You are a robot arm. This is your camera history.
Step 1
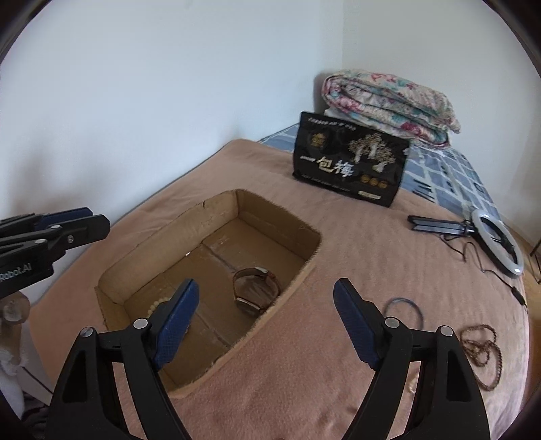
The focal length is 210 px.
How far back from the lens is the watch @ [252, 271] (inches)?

10.0 in

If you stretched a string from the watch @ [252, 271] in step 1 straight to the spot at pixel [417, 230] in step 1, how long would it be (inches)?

13.1 in

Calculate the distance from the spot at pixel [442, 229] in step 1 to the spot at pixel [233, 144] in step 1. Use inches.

22.5 in

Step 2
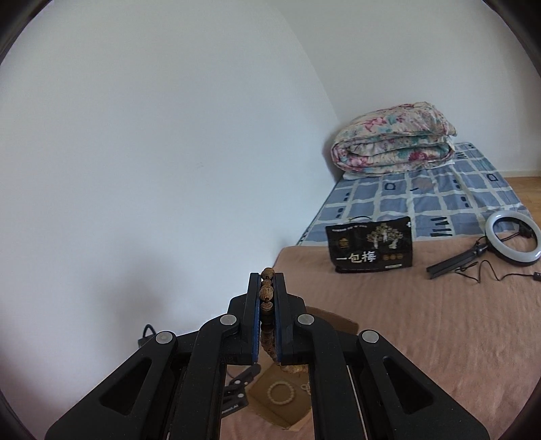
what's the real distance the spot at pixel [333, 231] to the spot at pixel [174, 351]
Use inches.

20.2 in

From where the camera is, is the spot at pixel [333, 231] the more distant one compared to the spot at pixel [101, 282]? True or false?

true

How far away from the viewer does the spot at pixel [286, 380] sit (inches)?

13.9 in

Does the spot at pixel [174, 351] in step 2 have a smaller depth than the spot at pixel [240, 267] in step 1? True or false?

true

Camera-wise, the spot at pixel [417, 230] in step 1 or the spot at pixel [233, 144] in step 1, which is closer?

the spot at pixel [417, 230] in step 1

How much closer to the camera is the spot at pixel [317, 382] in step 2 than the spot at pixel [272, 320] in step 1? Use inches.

7.1 in

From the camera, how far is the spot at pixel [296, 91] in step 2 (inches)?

37.6 in

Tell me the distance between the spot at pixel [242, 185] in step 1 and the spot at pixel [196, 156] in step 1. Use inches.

6.7 in

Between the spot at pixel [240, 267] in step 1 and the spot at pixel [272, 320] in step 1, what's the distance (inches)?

3.4 in

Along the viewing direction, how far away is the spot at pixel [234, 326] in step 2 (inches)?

2.9 in

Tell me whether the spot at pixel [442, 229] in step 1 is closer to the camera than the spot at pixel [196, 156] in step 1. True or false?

true

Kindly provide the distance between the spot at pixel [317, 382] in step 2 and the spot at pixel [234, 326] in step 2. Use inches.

1.6 in

